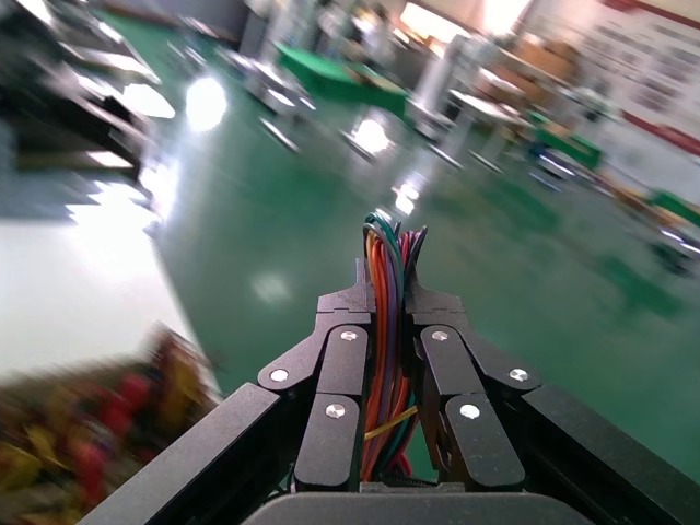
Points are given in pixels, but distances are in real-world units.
Straight-line distance, pixel [339, 230] to pixel [218, 290]: 107 centimetres.
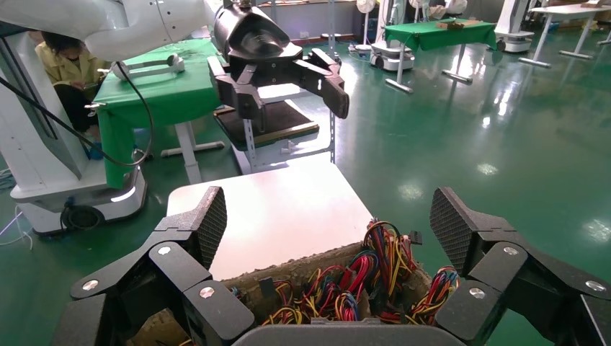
Straight-line distance, pixel [467, 27] to pixel [532, 99]: 103 centimetres.
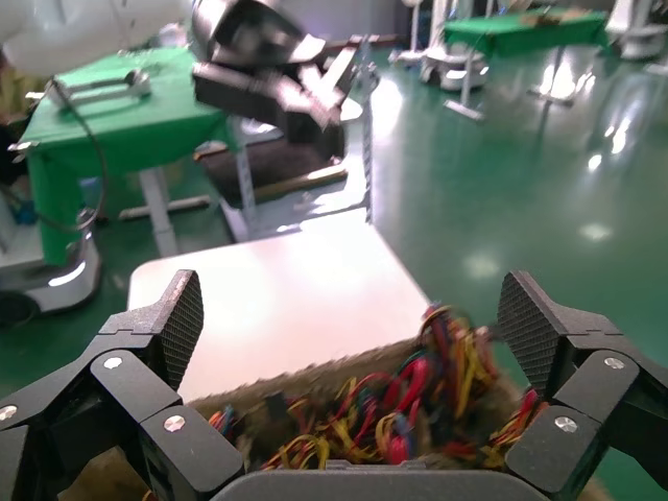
Straight-line distance, pixel [579, 223] to pixel [186, 112]: 194 centimetres.
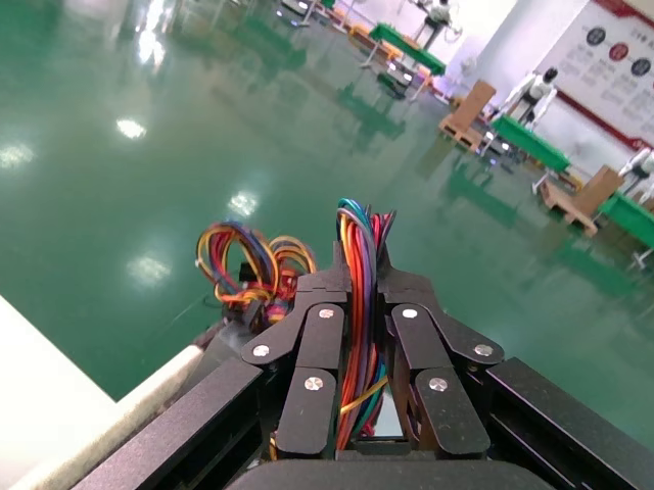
Straight-line distance, pixel [432, 97] to pixel [72, 76]: 480 centimetres.
